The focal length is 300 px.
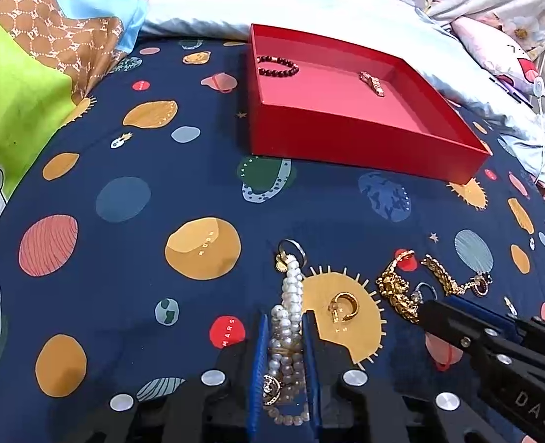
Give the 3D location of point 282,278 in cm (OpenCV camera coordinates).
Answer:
(0.6, 3.4, 17.9)

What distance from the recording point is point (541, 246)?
270mm

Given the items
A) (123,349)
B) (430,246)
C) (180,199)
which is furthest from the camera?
(430,246)

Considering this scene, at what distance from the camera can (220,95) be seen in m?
0.294

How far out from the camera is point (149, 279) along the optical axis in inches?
6.33

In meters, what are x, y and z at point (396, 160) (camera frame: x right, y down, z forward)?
(0.112, -0.057, 0.253)

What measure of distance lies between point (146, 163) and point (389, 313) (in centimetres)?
20.5

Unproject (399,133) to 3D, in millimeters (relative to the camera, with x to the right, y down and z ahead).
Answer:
(104, -74, 228)

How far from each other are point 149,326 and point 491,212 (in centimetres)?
34.4

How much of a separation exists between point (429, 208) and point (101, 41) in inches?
16.47

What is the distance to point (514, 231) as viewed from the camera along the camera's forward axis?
0.269 metres

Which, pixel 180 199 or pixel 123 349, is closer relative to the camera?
pixel 123 349

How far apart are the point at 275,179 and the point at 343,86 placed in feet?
0.742

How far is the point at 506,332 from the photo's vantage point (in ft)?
0.404

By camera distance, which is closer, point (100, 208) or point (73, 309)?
point (73, 309)

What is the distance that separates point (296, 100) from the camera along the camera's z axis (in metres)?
0.314

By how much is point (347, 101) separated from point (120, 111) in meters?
0.256

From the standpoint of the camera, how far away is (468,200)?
0.276 m

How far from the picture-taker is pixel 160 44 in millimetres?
379

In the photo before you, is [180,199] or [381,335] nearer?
[381,335]

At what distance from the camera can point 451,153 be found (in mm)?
248

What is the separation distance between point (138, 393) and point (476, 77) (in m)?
0.929

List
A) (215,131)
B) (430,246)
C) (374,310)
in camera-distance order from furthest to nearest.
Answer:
(215,131)
(430,246)
(374,310)
